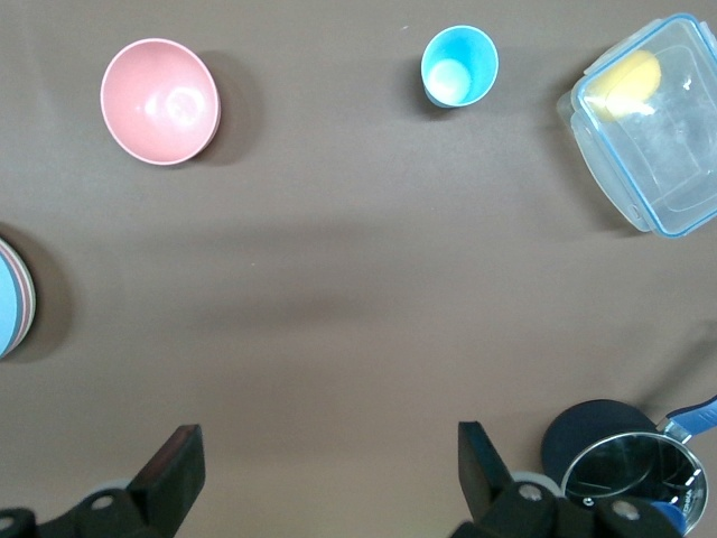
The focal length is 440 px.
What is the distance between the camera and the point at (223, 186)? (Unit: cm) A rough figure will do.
56

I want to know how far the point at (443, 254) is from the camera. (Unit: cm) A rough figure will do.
56

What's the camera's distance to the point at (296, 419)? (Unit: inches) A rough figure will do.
24

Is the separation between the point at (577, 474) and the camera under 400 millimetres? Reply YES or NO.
NO

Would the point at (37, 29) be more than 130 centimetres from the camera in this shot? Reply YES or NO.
NO

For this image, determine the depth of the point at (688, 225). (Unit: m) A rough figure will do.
0.47

